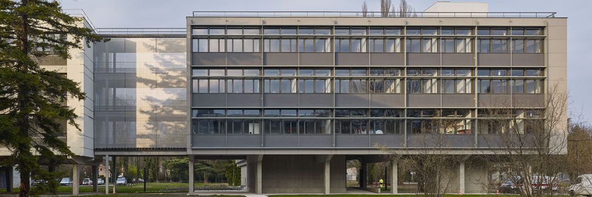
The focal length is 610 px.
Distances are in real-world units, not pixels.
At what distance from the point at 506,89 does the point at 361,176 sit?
2011cm

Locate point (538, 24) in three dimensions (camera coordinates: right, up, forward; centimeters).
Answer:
(1907, 585, 4803)

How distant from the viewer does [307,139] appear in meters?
47.4

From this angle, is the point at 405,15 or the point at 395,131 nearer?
the point at 395,131

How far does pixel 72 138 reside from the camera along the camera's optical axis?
45688mm

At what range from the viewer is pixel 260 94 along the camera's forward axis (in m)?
47.1

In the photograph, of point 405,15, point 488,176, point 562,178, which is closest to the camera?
point 562,178

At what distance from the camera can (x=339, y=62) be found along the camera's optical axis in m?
47.6

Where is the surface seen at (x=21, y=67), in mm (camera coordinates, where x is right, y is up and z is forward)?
(-14146, 1608, 31406)

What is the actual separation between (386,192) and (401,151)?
11.5m

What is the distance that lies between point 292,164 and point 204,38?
12.9m

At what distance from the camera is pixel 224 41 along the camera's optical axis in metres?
47.3

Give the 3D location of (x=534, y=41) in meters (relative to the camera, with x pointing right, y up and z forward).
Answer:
(18.83, 4.50, 48.25)

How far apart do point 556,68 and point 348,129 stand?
16955 millimetres

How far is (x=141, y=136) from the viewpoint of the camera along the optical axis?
161ft

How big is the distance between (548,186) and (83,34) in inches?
971

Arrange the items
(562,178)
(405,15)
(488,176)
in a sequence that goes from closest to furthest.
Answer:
(562,178), (488,176), (405,15)

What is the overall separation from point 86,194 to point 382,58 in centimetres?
2656

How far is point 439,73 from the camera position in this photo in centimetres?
4775

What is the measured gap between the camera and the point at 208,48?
47250 mm

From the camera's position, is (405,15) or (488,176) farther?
(405,15)

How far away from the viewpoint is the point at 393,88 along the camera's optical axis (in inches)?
1876

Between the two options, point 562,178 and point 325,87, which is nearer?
point 562,178
